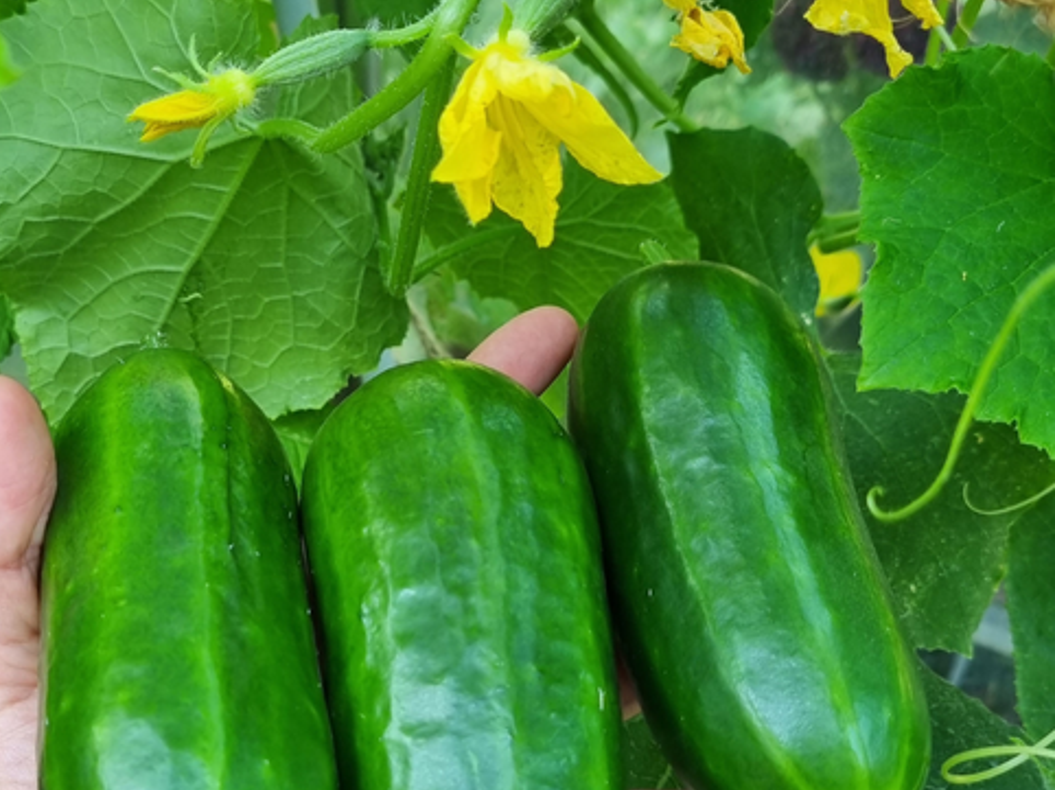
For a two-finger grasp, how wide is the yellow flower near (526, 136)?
1.6 inches
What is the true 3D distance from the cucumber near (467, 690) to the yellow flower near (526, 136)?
4.3 inches
